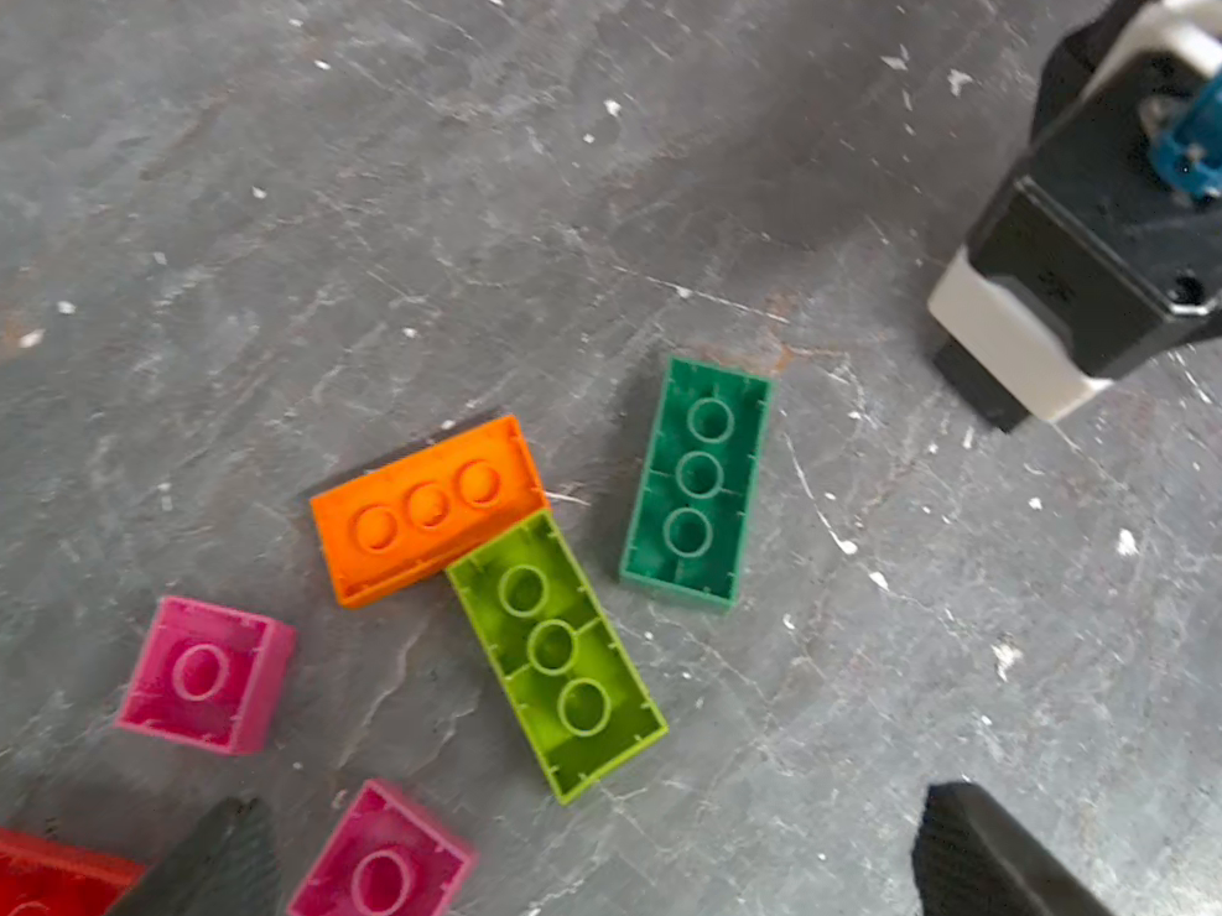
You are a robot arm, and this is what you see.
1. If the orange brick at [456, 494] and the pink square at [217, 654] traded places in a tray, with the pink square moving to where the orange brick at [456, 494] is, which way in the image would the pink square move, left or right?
right
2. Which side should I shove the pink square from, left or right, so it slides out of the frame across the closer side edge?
right
